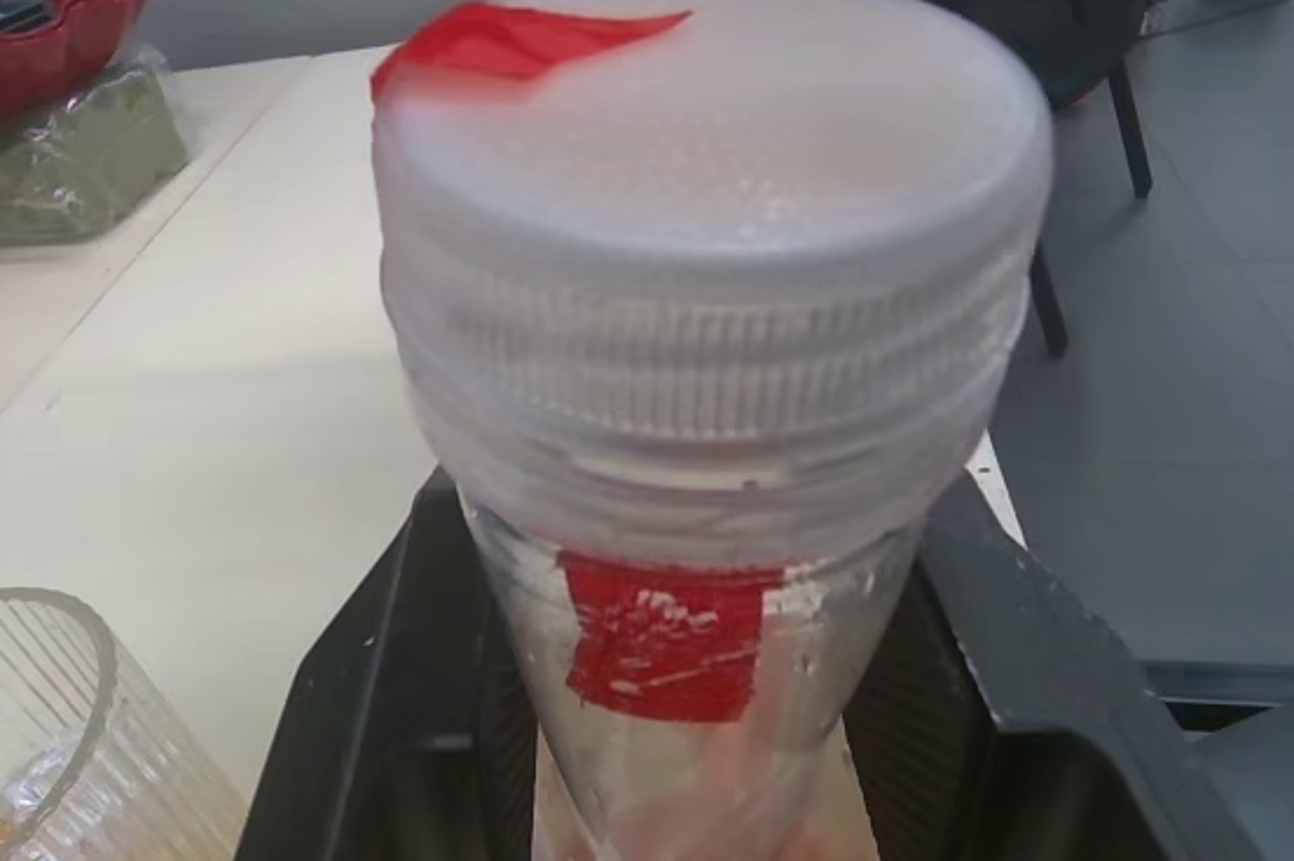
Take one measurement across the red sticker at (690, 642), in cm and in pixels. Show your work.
Actual size ~ 1.1 cm
Edges: (582, 634), (757, 648)
Apparent size = sqrt((757 - 582)**2 + (648 - 634)**2) = 176 px
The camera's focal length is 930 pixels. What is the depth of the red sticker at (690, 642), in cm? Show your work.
Depth = focal length * actual size / apparent size = 930 * 1.1 / 176 = 5.8 cm
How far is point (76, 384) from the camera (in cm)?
39.2
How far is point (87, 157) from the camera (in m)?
0.49
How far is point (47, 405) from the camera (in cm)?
38.3
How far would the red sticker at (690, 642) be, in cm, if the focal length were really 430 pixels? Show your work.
Depth = focal length * actual size / apparent size = 430 * 1.1 / 176 = 2.7 cm
